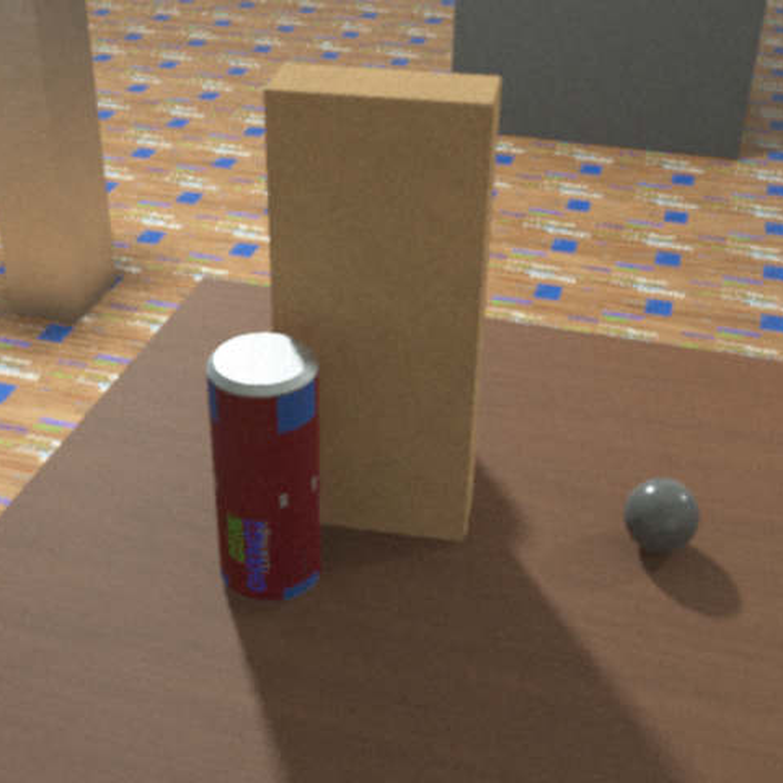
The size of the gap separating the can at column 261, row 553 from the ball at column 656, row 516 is 16.4 cm.
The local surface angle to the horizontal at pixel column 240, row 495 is 90 degrees.
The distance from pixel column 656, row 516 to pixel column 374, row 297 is 18.9 cm.
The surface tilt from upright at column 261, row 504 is 0 degrees.
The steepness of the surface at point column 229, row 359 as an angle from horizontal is 0 degrees.
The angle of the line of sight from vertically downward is 57 degrees.
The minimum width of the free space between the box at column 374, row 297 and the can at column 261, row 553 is 1.9 cm.
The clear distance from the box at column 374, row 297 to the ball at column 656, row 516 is 8.3 cm.
